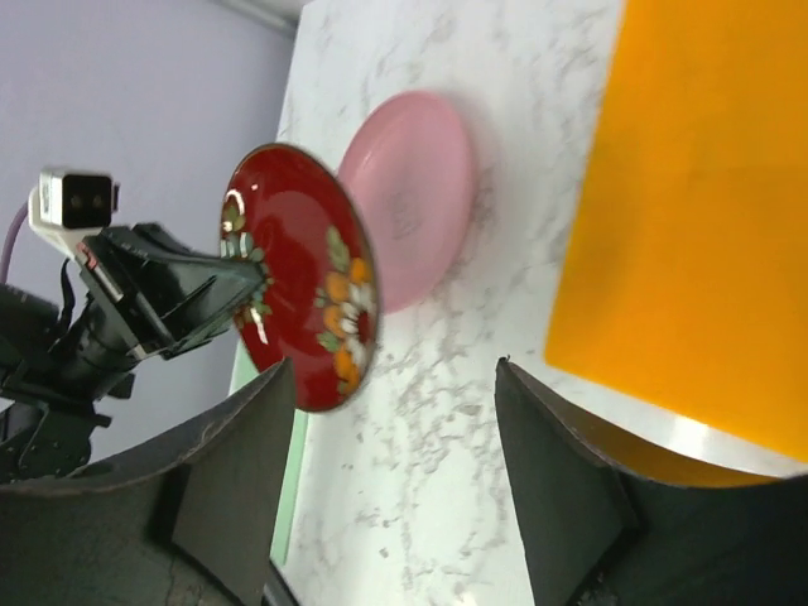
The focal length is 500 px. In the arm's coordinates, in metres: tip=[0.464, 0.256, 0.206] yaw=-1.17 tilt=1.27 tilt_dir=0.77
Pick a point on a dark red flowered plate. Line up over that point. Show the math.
Dark red flowered plate: at (291, 220)
Where the gripper would land: (659, 392)
Offset right in the image ≈ -0.135 m
Offset up in the image ≈ 0.103 m
Image right, in the arm's axes = (cos(yaw), sin(yaw)) = (cos(-1.17), sin(-1.17)) = (0.390, -0.921)
Image up, in the arm's axes = (-sin(yaw), cos(yaw)) = (0.921, 0.390)
Move = offset right · image right + offset up · image up = -0.135 · (0.390, -0.921) + 0.103 · (0.921, 0.390) = (0.042, 0.165) m
Goal = tip + move = (0.464, 0.256) + (0.042, 0.165) = (0.506, 0.421) m
Distance to move = √(0.042² + 0.165²) = 0.170 m
Lined up already (within 0.02 m)? 0.170 ≥ 0.02, so no
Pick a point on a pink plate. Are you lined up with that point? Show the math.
Pink plate: at (408, 163)
Where the gripper would land: (659, 392)
Offset right in the image ≈ -0.198 m
Offset up in the image ≈ 0.221 m
Image right, in the arm's axes = (cos(yaw), sin(yaw)) = (cos(-1.17), sin(-1.17)) = (0.390, -0.921)
Image up, in the arm's axes = (-sin(yaw), cos(yaw)) = (0.921, 0.390)
Move = offset right · image right + offset up · image up = -0.198 · (0.390, -0.921) + 0.221 · (0.921, 0.390) = (0.126, 0.269) m
Goal = tip + move = (0.464, 0.256) + (0.126, 0.269) = (0.590, 0.525) m
Distance to move = √(0.126² + 0.269²) = 0.297 m
Lined up (within 0.02 m)? 0.297 ≥ 0.02, so no
